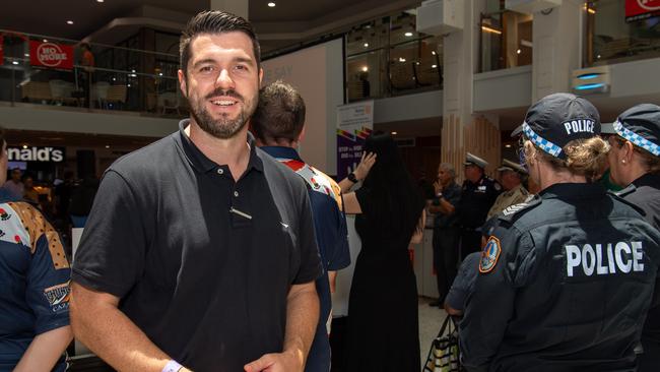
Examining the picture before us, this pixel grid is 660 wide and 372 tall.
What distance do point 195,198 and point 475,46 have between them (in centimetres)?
876

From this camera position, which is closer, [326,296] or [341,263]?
[326,296]

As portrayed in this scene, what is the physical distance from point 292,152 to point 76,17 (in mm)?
14912

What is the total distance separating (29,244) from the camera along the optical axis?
57.6 inches

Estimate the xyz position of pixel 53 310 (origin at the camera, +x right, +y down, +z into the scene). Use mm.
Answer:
(-780, 351, 1469)

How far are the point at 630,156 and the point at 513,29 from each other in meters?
7.95

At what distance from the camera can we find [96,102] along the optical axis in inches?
432

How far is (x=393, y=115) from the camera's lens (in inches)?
418

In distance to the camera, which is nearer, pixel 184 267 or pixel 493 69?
pixel 184 267

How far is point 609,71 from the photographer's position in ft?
23.2

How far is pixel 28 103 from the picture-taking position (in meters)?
10.2

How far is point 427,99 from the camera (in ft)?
32.4

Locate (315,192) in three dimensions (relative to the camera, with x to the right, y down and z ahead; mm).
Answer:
(-56, 25, 1989)

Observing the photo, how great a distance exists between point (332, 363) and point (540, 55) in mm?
6430

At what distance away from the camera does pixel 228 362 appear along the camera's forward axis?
108cm

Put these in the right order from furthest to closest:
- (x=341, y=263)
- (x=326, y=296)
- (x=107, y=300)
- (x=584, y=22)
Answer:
(x=584, y=22)
(x=341, y=263)
(x=326, y=296)
(x=107, y=300)

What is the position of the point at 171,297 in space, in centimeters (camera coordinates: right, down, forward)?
(-32, 23, 106)

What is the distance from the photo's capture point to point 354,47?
12.0 meters

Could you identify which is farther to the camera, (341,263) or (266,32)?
(266,32)

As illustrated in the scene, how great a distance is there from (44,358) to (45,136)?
37.8 feet

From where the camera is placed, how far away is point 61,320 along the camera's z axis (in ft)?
4.85

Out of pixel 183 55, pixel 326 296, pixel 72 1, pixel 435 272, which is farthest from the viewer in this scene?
pixel 72 1

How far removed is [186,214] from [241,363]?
33 centimetres
